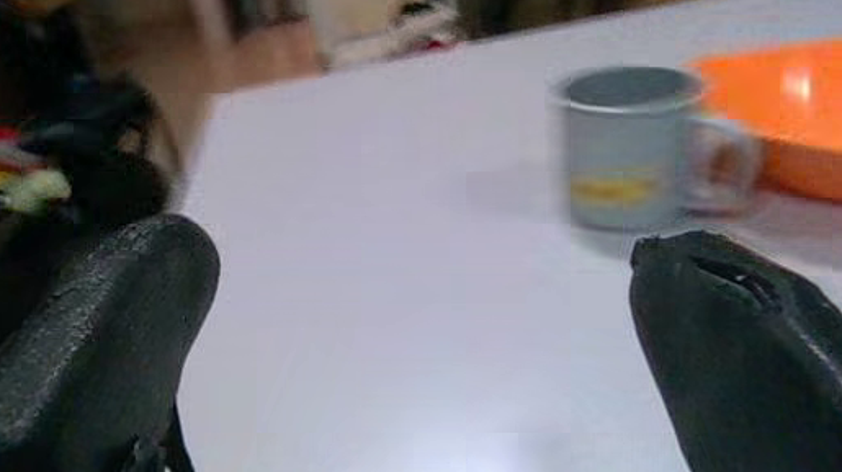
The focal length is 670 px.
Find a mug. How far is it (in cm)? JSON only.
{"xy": [643, 152], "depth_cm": 34.8}
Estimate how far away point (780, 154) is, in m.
0.37
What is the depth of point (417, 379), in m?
0.31
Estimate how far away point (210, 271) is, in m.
0.10
